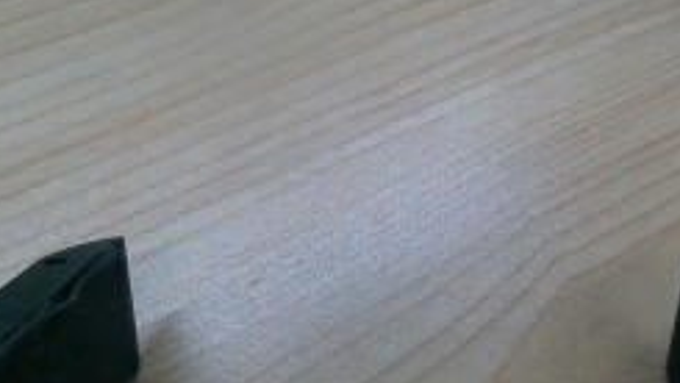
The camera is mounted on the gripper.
(1) Tell me how far into the scene the spot at (15, 87) sits, measured from the camera.
Options: 13.0 cm | 1.5 cm | 6.4 cm | 3.1 cm
Solution: 13.0 cm
(2) ok so the spot at (228, 65) and the spot at (90, 278), which one is further away from the camera in this shot
Options: the spot at (90, 278) | the spot at (228, 65)
Solution: the spot at (228, 65)
(3) Along the viewing direction, how far away is the spot at (198, 126)?
Options: 6.7 cm | 12.6 cm
Solution: 12.6 cm
(4) How far off is the spot at (570, 59) from the spot at (90, 278)?
Options: 20.9 cm | 5.7 cm | 10.9 cm | 3.0 cm
Solution: 10.9 cm
(5) distance from the spot at (228, 65) to the spot at (198, 126)?
Solution: 1.7 cm.
(6) is the spot at (570, 59) behind the spot at (212, 281) depth-wise
Options: No | Yes
Solution: Yes
